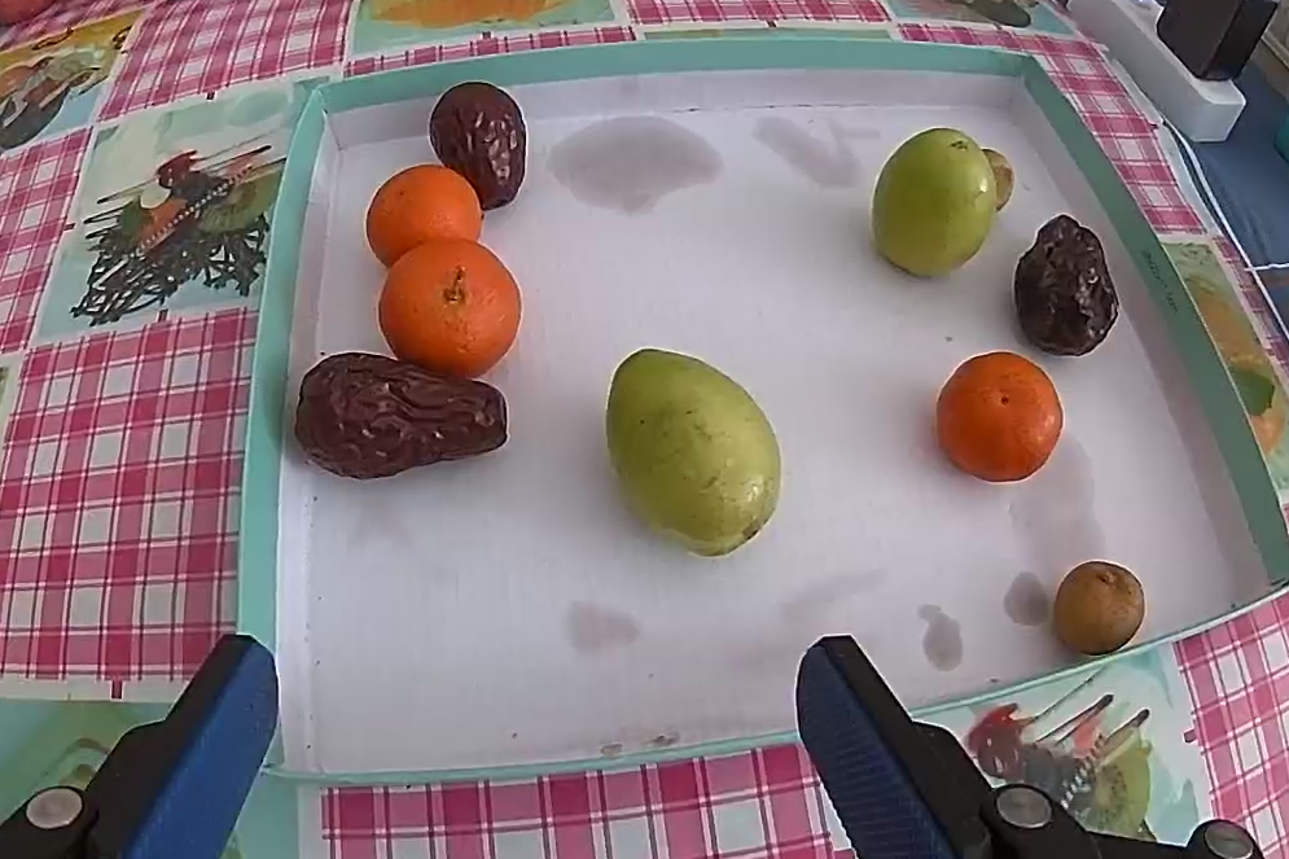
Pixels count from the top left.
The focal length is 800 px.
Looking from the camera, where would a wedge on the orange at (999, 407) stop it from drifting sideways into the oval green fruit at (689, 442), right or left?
Left
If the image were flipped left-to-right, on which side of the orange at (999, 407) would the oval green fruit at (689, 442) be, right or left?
Right
